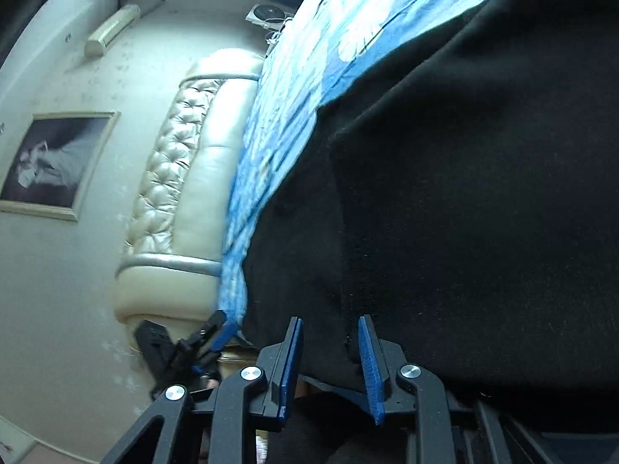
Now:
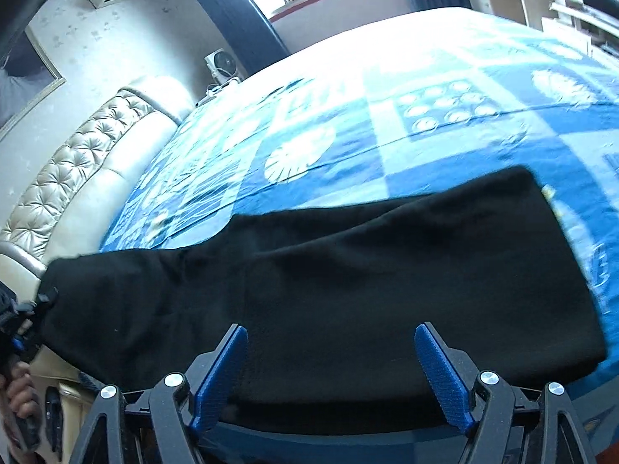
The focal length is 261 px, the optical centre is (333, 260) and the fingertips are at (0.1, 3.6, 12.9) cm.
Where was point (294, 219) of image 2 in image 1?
[382, 72]
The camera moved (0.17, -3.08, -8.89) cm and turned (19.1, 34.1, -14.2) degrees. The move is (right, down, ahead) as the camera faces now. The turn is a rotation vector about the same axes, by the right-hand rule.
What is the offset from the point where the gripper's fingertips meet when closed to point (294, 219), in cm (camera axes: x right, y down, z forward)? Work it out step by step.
Same point in image 1: (382, 72)
Lens distortion: too large to triangulate
Depth by eye ≈ 25.3 cm
Right of the camera = (x - centre x) × depth / focal length = (294 - 333) × 25.3 / 261 = -3.8 cm
Down from the camera = (y - centre y) × depth / focal length = (219 - 260) × 25.3 / 261 = -4.0 cm
Offset = (right, down, depth) - fingertips = (-3.8, -4.0, 25.3) - (0.1, 3.6, 12.9) = (-3.9, -7.6, 12.4) cm
Would the fingertips close on that exact spot? no
